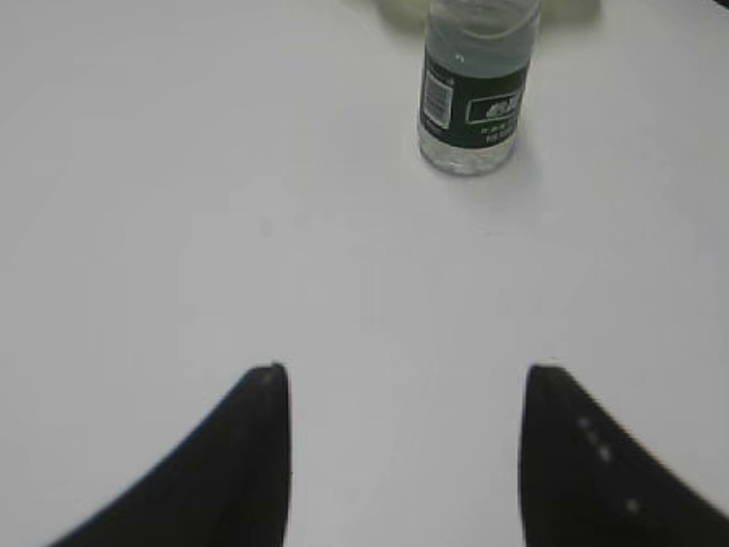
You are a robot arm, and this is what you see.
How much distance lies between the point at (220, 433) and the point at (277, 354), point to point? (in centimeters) 30 centimeters
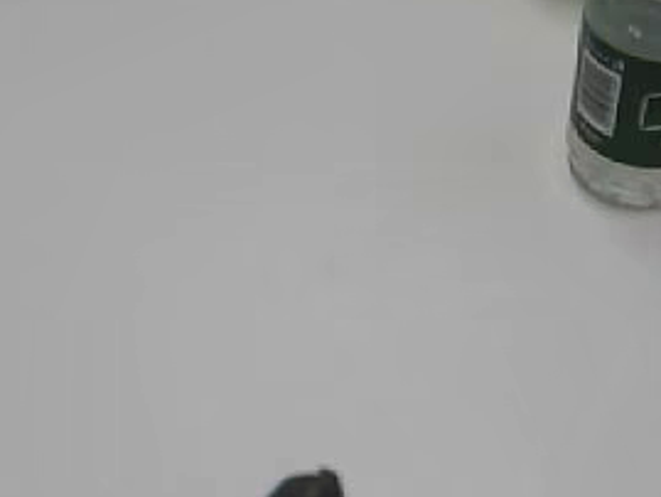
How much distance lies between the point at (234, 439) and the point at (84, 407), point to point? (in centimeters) 5 centimeters
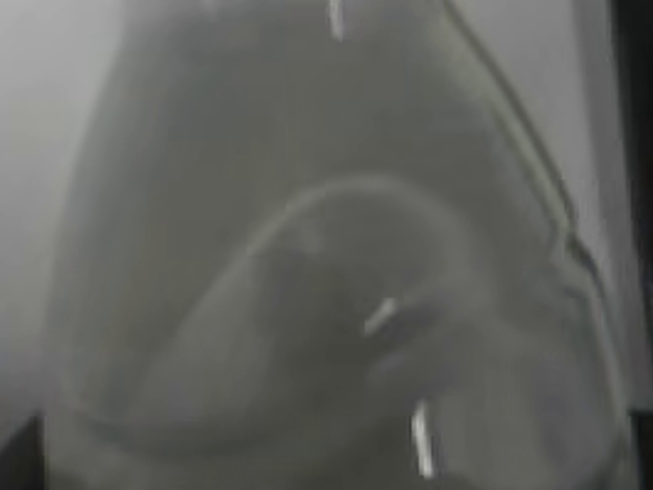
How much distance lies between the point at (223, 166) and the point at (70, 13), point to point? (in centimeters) 2 centimeters
